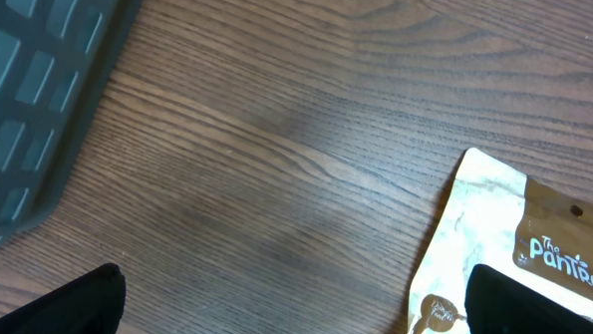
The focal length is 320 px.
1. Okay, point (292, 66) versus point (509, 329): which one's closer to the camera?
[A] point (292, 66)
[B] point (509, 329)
[B]
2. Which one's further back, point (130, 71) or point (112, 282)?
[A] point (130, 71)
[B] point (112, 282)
[A]
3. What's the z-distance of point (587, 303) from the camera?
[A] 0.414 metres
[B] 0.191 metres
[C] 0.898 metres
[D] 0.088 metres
[B]
